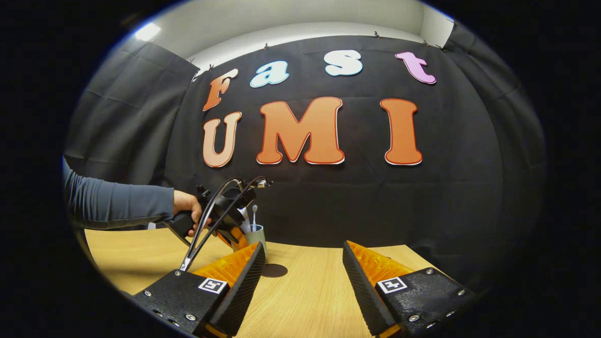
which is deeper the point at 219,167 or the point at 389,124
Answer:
The point at 219,167, by depth.
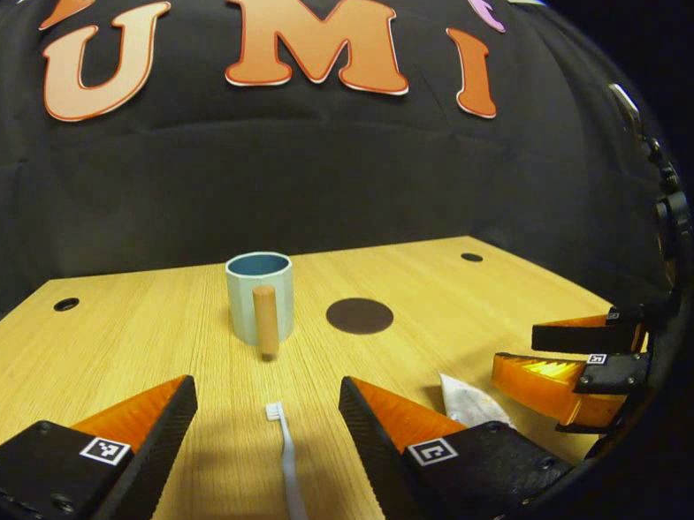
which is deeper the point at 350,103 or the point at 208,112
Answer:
The point at 350,103, by depth.
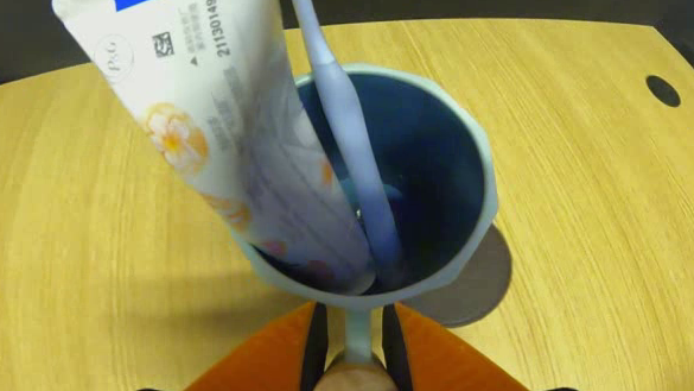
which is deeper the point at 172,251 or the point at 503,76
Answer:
The point at 503,76, by depth.
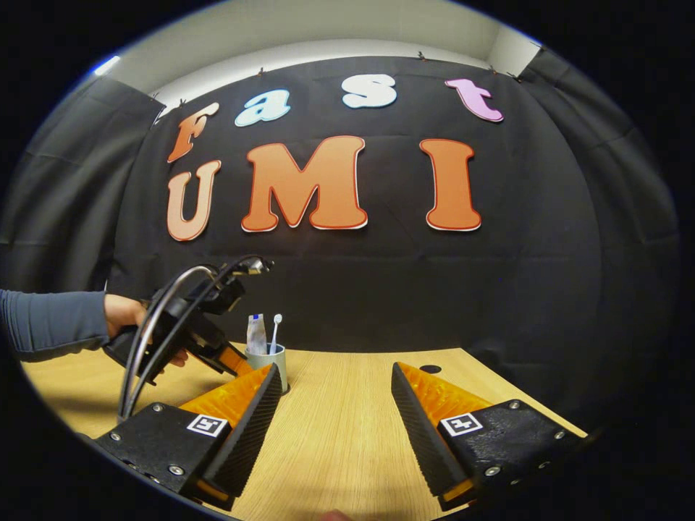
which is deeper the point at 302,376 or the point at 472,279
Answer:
The point at 472,279, by depth.
